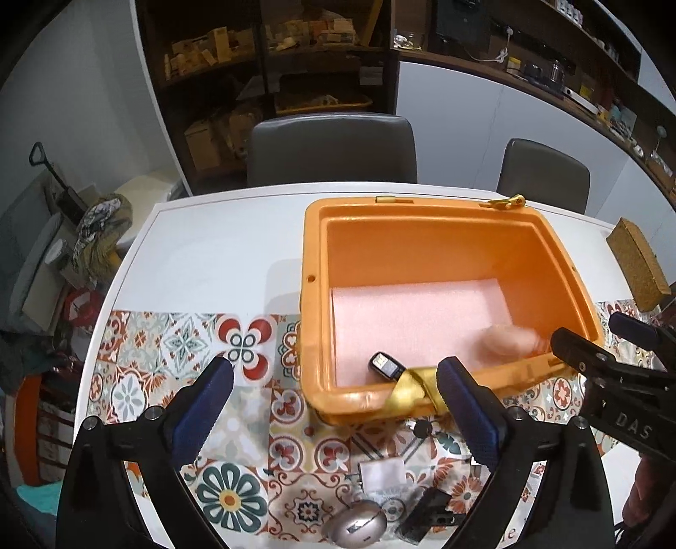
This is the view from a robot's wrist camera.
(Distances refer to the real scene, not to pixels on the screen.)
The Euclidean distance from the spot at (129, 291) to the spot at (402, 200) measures 478 millimetres.
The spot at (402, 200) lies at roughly 248 millimetres from the camera.
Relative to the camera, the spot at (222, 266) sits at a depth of 395 millimetres.
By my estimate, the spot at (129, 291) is 373 millimetres from the camera.
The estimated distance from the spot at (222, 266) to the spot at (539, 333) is 473 millimetres.
